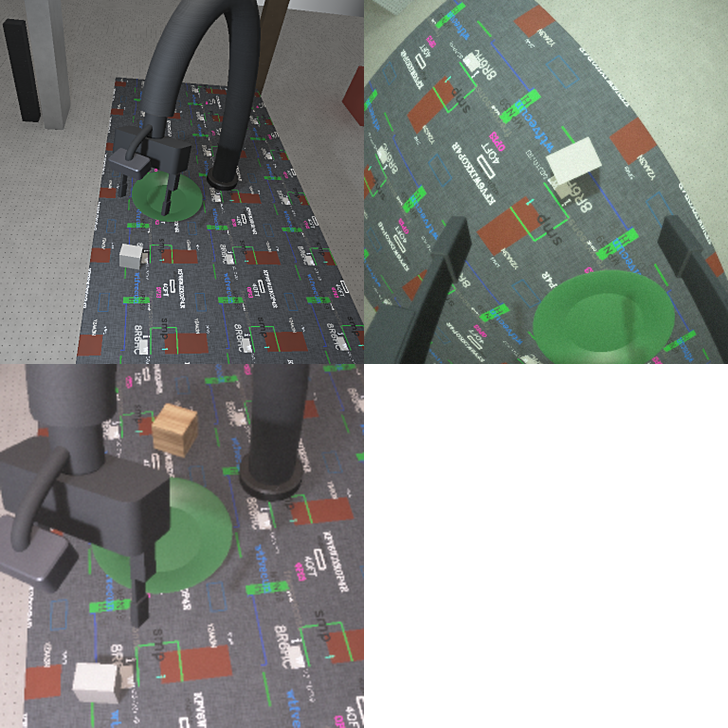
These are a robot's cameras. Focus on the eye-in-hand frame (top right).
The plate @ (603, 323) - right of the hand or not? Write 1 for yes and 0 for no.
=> 1
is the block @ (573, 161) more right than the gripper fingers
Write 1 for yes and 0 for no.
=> 1
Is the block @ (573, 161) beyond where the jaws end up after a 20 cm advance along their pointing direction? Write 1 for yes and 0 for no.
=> 0
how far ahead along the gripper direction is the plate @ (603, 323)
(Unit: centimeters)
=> 7.3 cm.
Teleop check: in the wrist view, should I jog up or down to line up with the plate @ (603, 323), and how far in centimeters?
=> Down: 21.1 cm.
